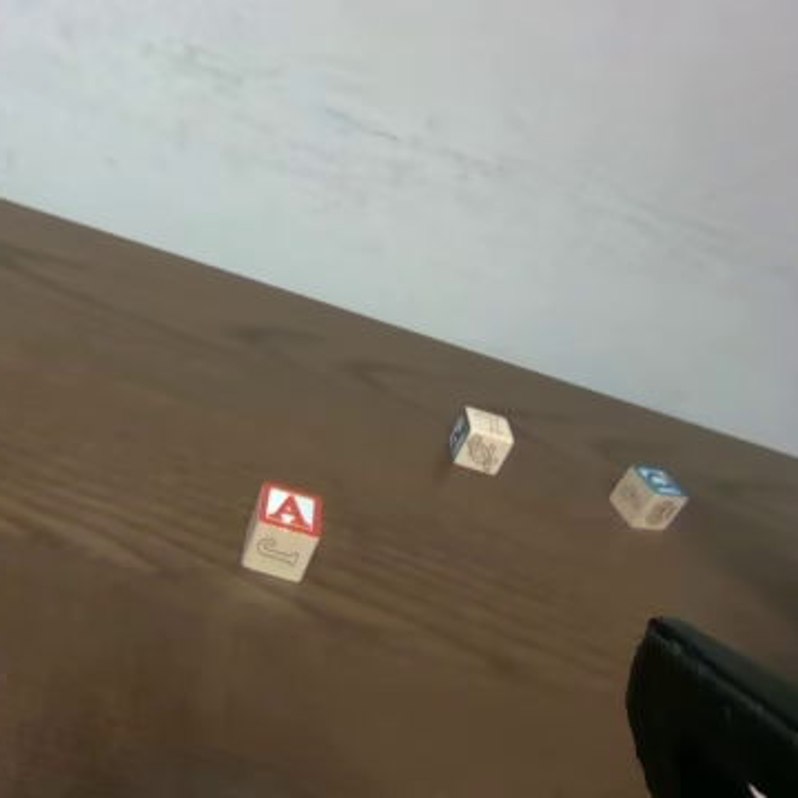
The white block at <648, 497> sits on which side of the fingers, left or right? Right.
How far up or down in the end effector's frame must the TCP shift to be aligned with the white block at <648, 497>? 18.9 centimeters down.
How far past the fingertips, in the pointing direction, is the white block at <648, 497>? 31.9 centimeters.
